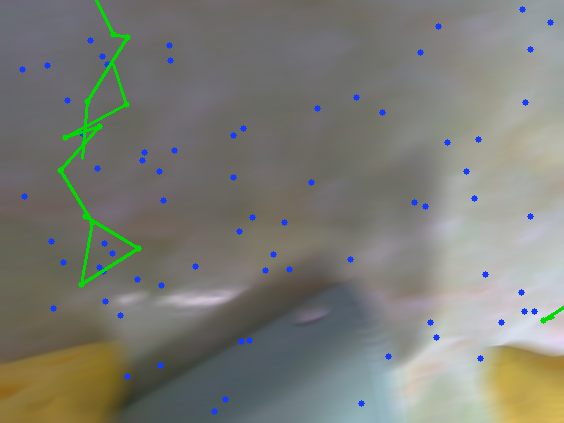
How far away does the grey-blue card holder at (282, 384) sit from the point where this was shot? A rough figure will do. Approximately 9 cm
